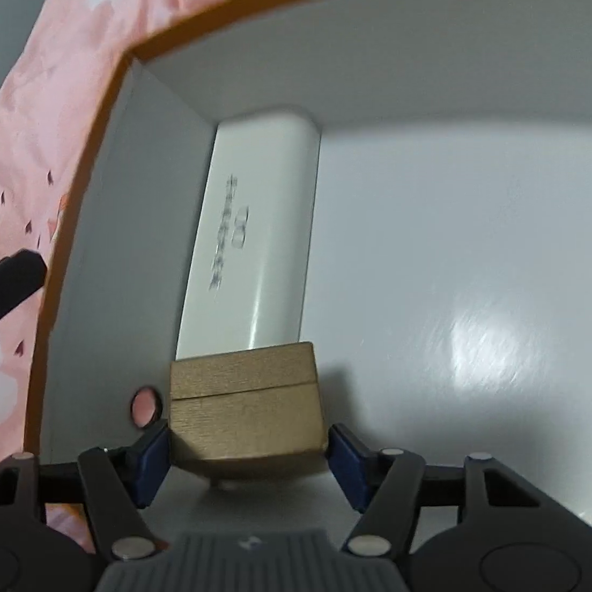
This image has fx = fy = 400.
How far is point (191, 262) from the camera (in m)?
0.239
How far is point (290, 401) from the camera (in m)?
0.137
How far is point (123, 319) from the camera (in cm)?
19.5
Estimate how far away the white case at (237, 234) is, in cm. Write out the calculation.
Actual span ≈ 6.7 cm
Edge pixels: (197, 230), (309, 242)
Apparent span = √((309 − 197)² + (242 − 230)²) = 113 px
Distance = focal length × actual span / apparent span = 400 × 6.7 / 113 = 23.7 cm
